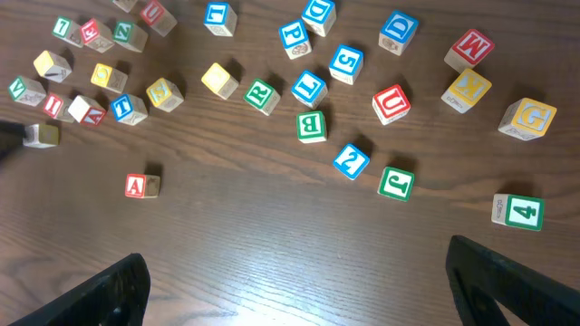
[request] Can you tell me whether moving the gripper 10 centimeters forward would leave its fingertips short of the block at (474, 45)? Return a boolean.
[reply] true
[request] So, is the green-framed cube at (397, 179) currently left of my fingers? Return a boolean.
[reply] false
[request] Tell me if the fingertips are on the left or right side of the block at (474, 45) as seen in the image.
[reply] left
